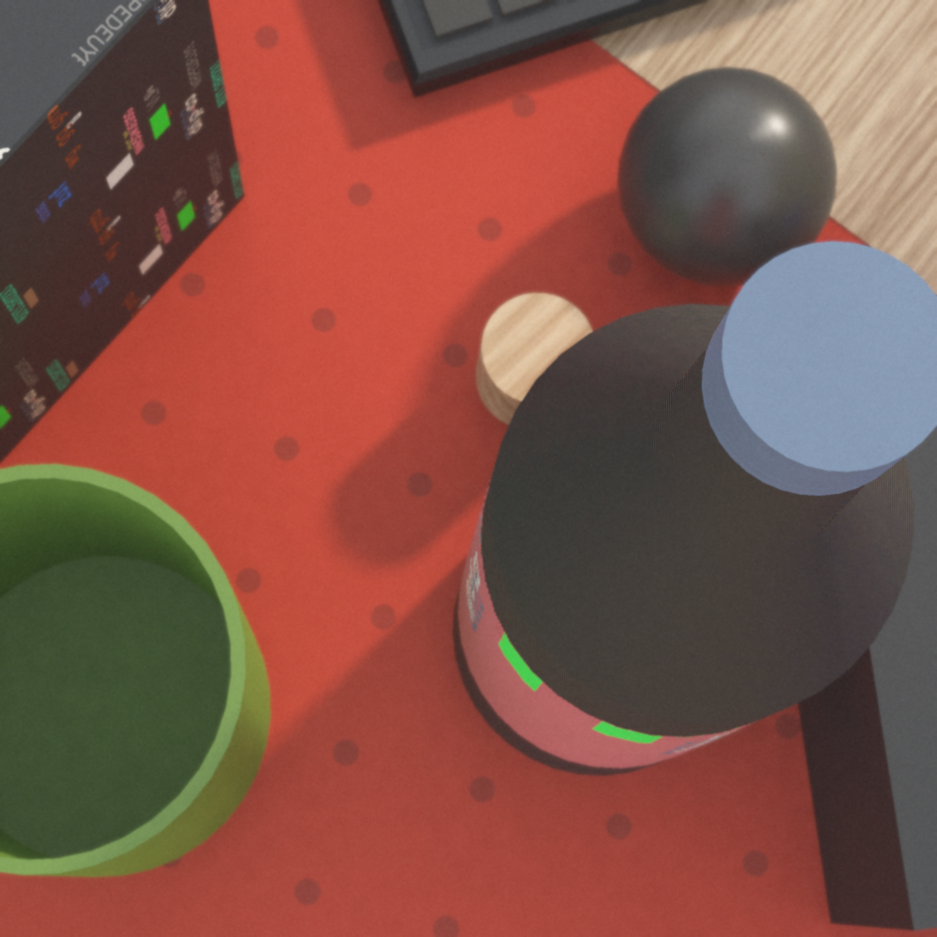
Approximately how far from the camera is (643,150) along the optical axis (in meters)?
0.549

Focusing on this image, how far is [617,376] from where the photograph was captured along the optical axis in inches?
14.22

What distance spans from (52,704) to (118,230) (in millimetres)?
126

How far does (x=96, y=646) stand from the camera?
1.835ft

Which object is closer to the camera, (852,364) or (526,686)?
(852,364)

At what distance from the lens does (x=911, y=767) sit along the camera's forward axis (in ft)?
1.572

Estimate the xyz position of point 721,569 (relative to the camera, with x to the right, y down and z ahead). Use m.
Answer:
(0.039, 0.016, 0.339)

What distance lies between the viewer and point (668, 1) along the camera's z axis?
0.591m

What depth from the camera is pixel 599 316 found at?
0.586 meters

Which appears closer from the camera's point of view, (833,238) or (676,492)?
(676,492)

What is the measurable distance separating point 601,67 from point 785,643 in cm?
27.7

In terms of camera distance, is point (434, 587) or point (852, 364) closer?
point (852, 364)

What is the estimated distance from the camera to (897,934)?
559mm

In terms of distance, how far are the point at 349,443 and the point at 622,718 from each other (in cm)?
19.5

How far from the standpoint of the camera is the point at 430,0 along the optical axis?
22.93 inches

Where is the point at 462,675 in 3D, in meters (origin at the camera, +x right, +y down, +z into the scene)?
(-0.002, 0.053, 0.559)

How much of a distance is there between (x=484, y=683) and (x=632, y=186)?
13.6 cm

